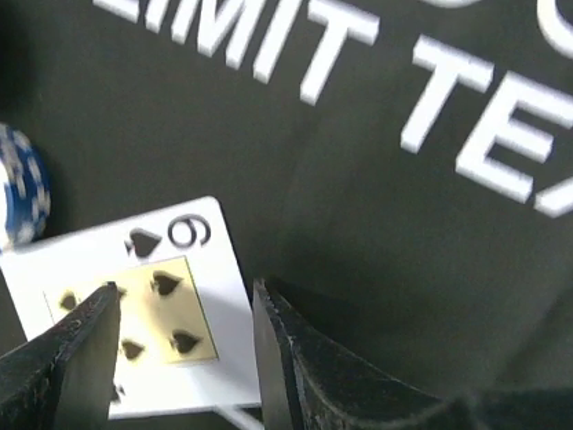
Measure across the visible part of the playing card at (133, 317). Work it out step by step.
Real span ~ 6.3 cm
Endpoints: (107, 225), (160, 412)
Span in pixels = sqrt((160 - 107)**2 + (412 - 225)**2) = 194 px
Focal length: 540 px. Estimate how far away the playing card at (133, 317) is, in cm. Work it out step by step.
Distance from the camera = focal length * real span / span in pixels = 540 * 6.3 / 194 = 17.5 cm
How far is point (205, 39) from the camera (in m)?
0.141
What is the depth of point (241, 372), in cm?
16.1
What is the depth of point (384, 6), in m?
0.123
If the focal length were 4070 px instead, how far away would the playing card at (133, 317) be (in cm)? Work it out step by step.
Distance from the camera = focal length * real span / span in pixels = 4070 * 6.3 / 194 = 132.2 cm
